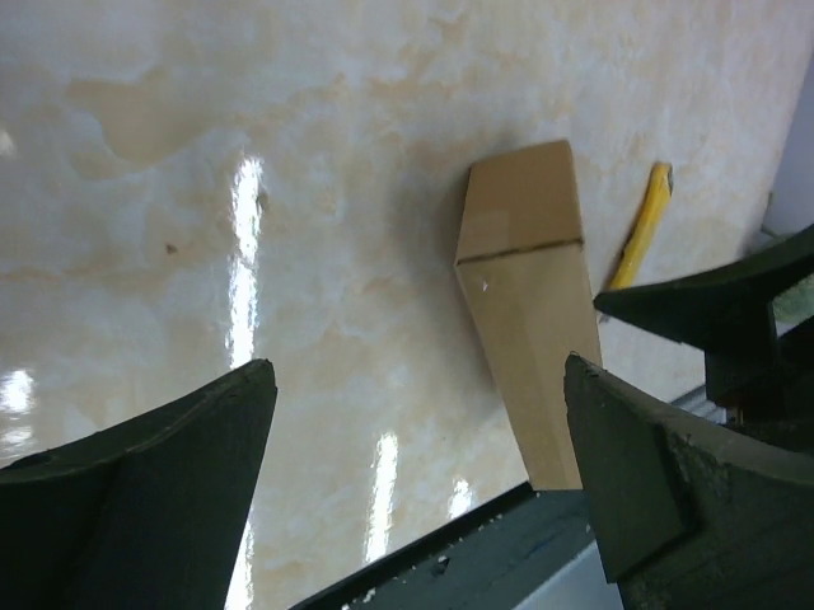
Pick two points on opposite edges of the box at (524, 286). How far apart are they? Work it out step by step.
Real span ≈ 19.5 cm
Opposite edges: (505, 154), (554, 488)
Span in pixels = √((554 − 505)² + (488 − 154)²) = 338 px
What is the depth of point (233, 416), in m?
0.116
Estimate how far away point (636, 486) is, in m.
0.098
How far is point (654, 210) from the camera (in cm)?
41.7
